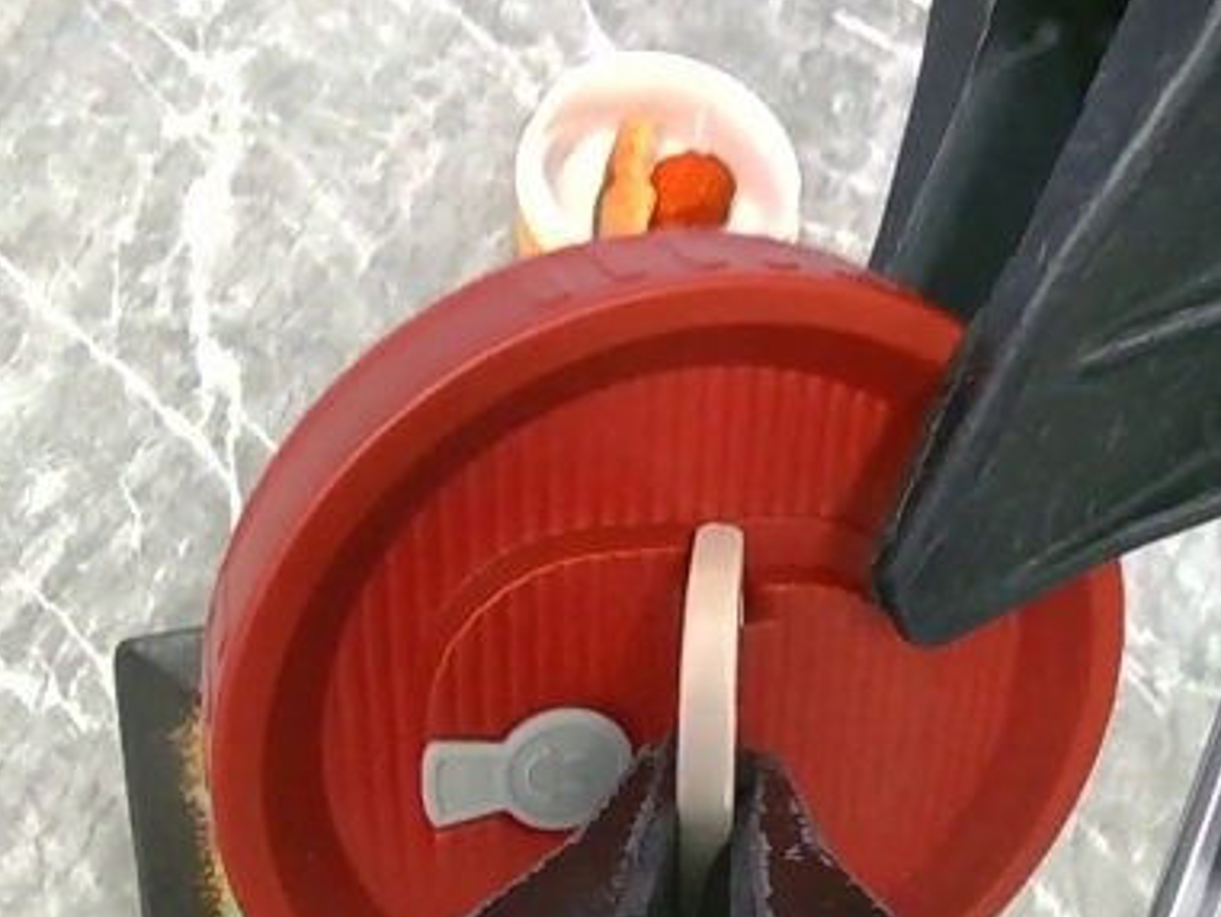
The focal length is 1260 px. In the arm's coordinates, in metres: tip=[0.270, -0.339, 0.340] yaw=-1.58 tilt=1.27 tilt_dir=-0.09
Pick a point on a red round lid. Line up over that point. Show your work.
Red round lid: at (459, 549)
Where the gripper would land: (715, 772)
Error right in the picture ≈ -0.032 m
Error up in the picture ≈ 0.019 m
Picture right, in the arm's axes = (cos(yaw), sin(yaw)) = (cos(-1.58), sin(-1.58)) = (-0.009, -1.000)
Picture up, in the arm's axes = (-sin(yaw), cos(yaw)) = (1.000, -0.009)
Move = error right × picture right + error up × picture up = -0.032 × (-0.009, -1.000) + 0.019 × (1.000, -0.009) = (0.019, 0.032) m
New position = tip + move = (0.270, -0.339) + (0.019, 0.032) = (0.289, -0.307) m
Distance to move = √(0.019² + 0.032²) = 0.037 m
Lined up before the move (within 0.02 m)? 0.037 ≥ 0.02, so no
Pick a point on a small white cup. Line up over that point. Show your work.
Small white cup: at (700, 110)
Where the gripper would land: (715, 772)
Error right in the picture ≈ 0.040 m
Error up in the picture ≈ 0.360 m
Picture right, in the arm's axes = (cos(yaw), sin(yaw)) = (cos(-1.58), sin(-1.58)) = (-0.009, -1.000)
Picture up, in the arm's axes = (-sin(yaw), cos(yaw)) = (1.000, -0.009)
Move = error right × picture right + error up × picture up = 0.040 × (-0.009, -1.000) + 0.360 × (1.000, -0.009) = (0.360, -0.043) m
New position = tip + move = (0.270, -0.339) + (0.360, -0.043) = (0.630, -0.382) m
Distance to move = √(0.360² + (-0.043)²) = 0.363 m
Lined up before the move (within 0.02 m)? 0.363 ≥ 0.02, so no
